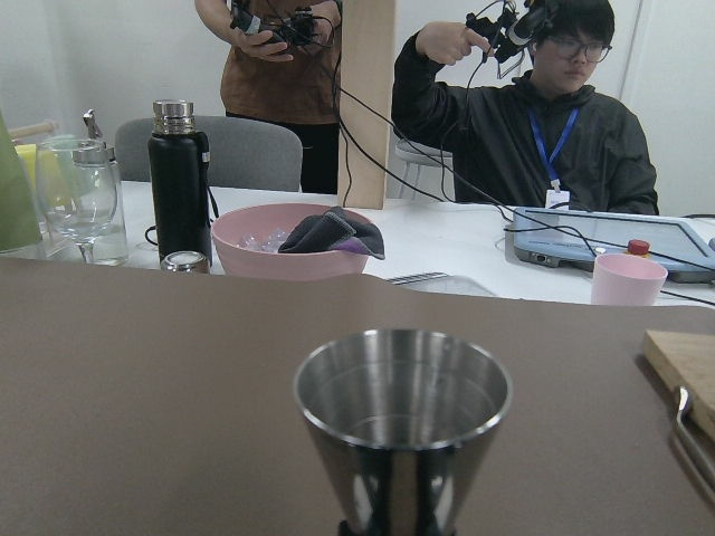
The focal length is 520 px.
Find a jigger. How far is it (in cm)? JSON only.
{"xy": [403, 407], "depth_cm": 13.7}
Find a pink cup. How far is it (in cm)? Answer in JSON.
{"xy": [627, 279], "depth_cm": 56.6}
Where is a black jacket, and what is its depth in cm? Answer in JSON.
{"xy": [477, 123], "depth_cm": 129.1}
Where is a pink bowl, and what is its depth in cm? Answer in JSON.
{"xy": [259, 220], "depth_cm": 69.3}
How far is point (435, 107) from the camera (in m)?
1.20
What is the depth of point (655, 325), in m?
0.41
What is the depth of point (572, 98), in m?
1.31
